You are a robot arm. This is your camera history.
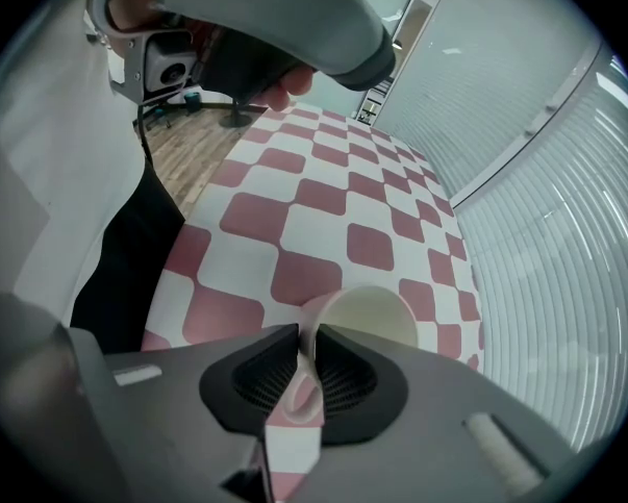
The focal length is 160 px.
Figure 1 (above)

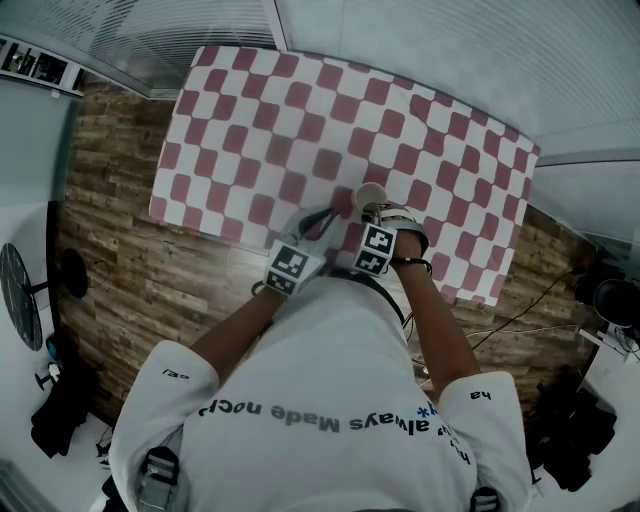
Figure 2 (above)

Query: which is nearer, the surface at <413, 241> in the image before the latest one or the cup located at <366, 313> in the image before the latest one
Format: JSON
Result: {"result": "cup located at <366, 313> in the image before the latest one"}
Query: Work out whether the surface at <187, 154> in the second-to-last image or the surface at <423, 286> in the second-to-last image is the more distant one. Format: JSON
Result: {"result": "surface at <187, 154> in the second-to-last image"}
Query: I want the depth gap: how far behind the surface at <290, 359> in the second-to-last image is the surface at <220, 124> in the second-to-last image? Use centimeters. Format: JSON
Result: {"result_cm": 152.0}
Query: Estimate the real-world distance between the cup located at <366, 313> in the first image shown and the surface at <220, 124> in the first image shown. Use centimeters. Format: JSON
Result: {"result_cm": 268.2}
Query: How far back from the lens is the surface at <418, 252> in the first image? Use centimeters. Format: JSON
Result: {"result_cm": 26.9}
